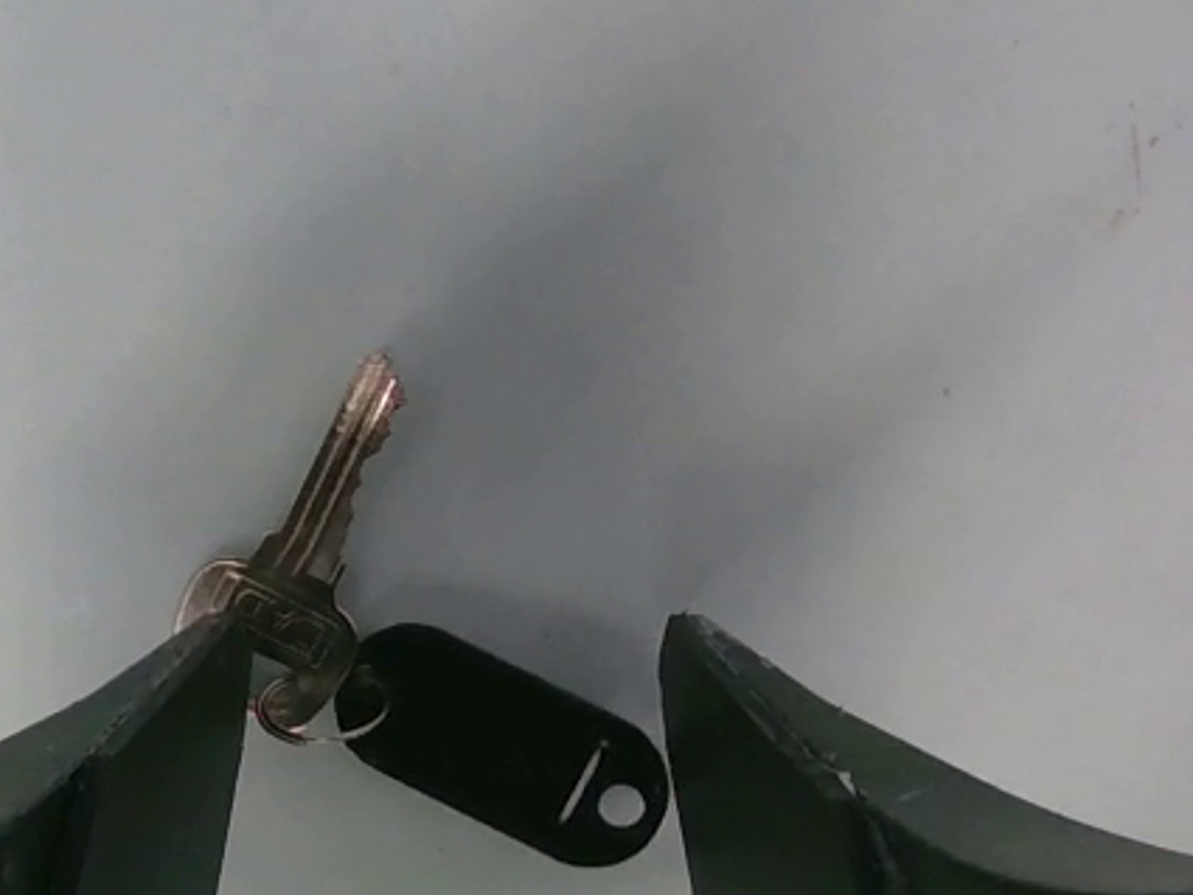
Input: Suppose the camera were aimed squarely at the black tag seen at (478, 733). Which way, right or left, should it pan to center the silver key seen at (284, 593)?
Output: Left
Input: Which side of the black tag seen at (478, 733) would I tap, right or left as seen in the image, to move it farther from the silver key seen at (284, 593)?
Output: Left
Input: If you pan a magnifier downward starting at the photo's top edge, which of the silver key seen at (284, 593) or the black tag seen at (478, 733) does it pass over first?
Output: The silver key
